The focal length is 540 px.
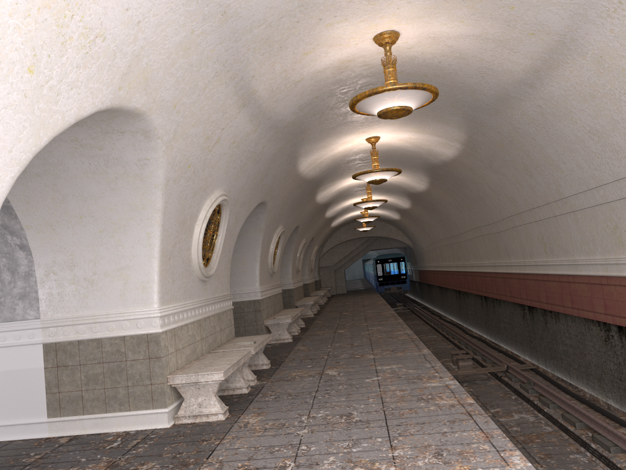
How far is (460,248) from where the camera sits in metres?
17.6

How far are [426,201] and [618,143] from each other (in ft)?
37.1

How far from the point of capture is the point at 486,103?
784 centimetres

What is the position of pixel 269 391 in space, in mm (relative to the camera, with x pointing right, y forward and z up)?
(-551, 6838, -1970)

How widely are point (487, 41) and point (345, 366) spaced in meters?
4.78

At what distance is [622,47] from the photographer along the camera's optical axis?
501cm

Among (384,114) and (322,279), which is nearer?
(384,114)

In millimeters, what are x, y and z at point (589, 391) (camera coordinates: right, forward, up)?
(4539, 8915, -2568)

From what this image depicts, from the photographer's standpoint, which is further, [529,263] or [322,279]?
[322,279]

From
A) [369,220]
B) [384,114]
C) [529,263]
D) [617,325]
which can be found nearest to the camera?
[384,114]

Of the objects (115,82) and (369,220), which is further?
(369,220)

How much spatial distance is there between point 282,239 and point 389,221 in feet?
50.3

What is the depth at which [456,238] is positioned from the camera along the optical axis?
17.7 meters

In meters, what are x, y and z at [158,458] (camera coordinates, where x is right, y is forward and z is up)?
(-1.31, 4.59, -1.89)

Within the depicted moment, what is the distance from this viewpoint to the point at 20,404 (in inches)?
226

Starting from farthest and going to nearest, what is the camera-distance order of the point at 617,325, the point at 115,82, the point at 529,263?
the point at 529,263
the point at 617,325
the point at 115,82

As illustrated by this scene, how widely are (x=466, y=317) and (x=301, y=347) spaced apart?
9.84m

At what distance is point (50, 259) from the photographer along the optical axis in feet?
18.9

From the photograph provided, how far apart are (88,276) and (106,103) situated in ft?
8.31

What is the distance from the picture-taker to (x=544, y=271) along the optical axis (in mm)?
10058

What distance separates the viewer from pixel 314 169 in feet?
38.8

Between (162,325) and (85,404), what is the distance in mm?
1134

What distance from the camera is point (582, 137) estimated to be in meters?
6.83
